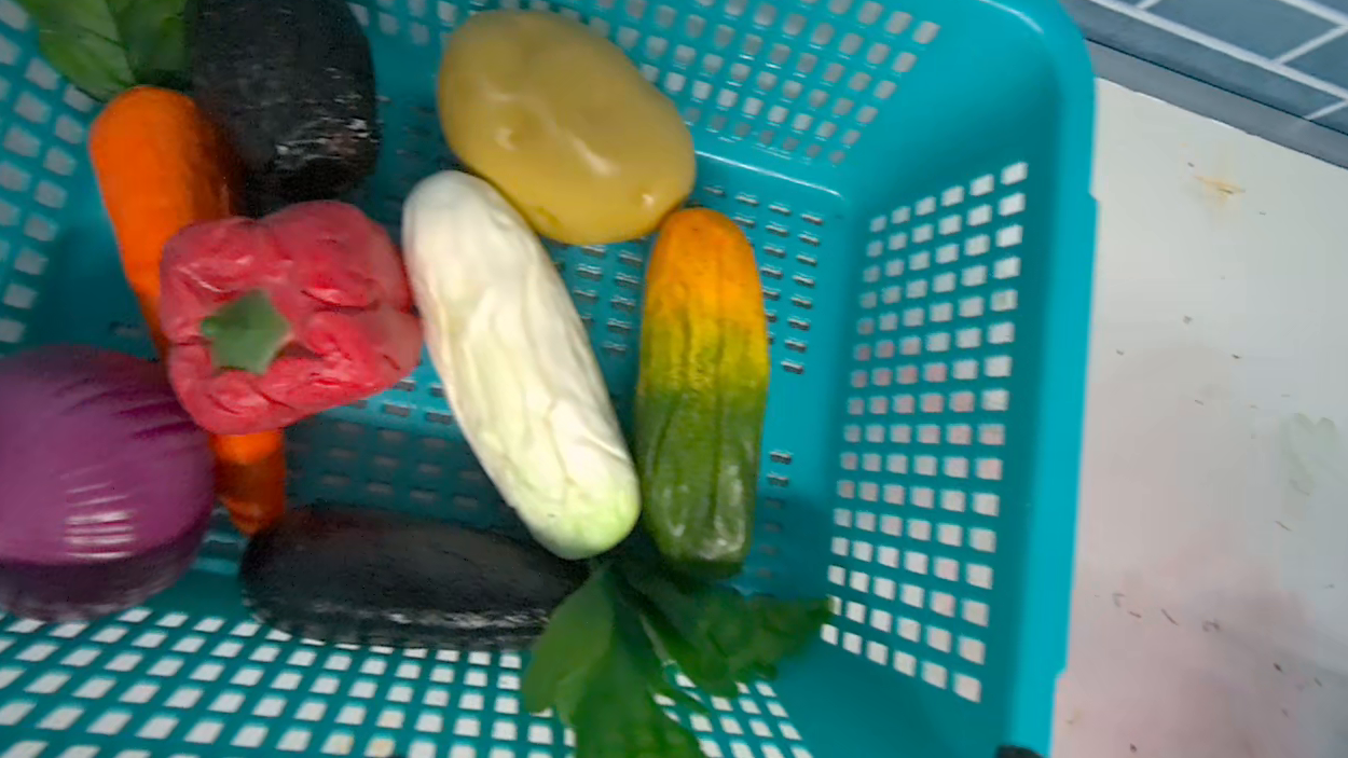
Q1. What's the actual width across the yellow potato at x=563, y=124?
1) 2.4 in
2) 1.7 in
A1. 1

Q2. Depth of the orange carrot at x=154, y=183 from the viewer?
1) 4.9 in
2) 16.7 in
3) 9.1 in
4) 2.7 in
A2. 3

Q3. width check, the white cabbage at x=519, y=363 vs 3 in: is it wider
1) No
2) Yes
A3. 1

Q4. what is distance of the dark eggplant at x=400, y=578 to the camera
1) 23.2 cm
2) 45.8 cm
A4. 1

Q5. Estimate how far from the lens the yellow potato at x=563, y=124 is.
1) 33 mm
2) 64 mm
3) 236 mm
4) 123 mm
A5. 3

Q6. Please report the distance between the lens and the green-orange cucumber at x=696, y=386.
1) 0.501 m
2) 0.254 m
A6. 2

